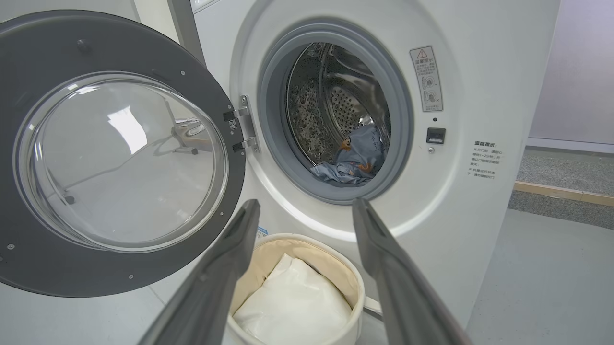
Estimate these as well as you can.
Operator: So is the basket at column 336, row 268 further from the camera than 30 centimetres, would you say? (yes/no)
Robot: yes
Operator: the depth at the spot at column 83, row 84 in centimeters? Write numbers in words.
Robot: thirty-six centimetres
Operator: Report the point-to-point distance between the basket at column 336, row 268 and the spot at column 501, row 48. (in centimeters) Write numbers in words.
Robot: forty-eight centimetres
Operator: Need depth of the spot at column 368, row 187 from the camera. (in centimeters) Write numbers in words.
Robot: forty-five centimetres
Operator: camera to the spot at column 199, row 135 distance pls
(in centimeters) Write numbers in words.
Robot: fifty centimetres
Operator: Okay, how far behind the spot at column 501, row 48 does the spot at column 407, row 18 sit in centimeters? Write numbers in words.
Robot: five centimetres
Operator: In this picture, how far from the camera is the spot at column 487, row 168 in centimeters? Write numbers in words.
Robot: twenty-nine centimetres
